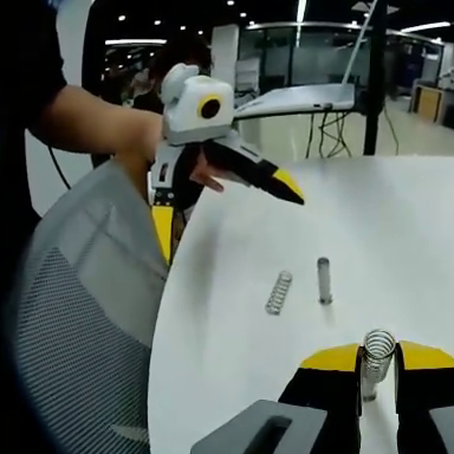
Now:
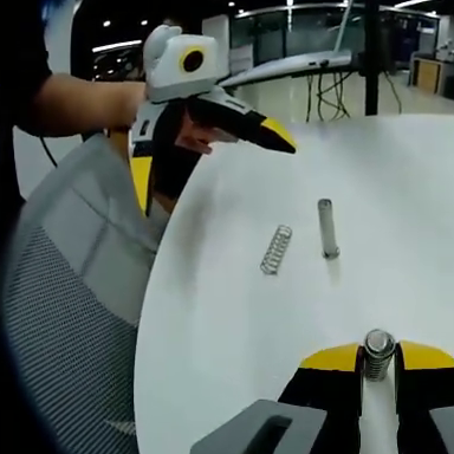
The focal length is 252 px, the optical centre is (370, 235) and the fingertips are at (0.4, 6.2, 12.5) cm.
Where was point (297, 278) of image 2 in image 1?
[296, 318]
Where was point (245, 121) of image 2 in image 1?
[258, 169]
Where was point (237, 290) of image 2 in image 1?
[244, 324]
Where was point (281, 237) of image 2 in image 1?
[283, 281]
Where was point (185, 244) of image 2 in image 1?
[195, 274]
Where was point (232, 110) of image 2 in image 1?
[245, 158]
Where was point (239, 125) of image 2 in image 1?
[251, 172]
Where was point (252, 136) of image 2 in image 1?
[264, 184]
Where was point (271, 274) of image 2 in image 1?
[274, 314]
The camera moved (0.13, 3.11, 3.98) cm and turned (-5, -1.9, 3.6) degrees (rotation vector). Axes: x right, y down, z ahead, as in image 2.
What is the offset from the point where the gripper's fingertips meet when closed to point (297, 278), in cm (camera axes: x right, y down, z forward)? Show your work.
In image 1: (296, 318)
Lens distortion: too large to triangulate
Depth ≈ 20.9 cm
Right of the camera ≈ -6.3 cm
Down from the camera ≈ 3.7 cm
Offset = (right, down, depth) − fingertips = (-6.3, 3.7, 20.9) − (0.4, 6.2, 12.5) = (-6.7, -2.5, 8.4) cm
If I closed now, would that point be between the fingertips? no
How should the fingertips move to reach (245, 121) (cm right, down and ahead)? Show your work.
In image 1: (258, 169)
Lens distortion: too large to triangulate
Depth ≈ 21.1 cm
Right of the camera ≈ -12.5 cm
Down from the camera ≈ -11.5 cm
Offset = (right, down, depth) − fingertips = (-12.5, -11.5, 21.1) − (0.4, 6.2, 12.5) = (-12.9, -17.7, 8.6) cm
If I closed now, would that point be between the fingertips? no
